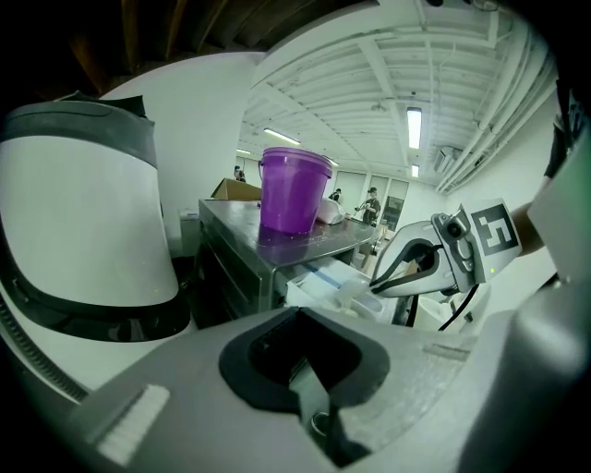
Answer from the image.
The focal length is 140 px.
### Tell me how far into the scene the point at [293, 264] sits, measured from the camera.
~18.4 centimeters

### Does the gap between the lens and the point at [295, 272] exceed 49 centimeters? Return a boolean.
false

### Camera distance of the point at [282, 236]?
~26.5 centimeters

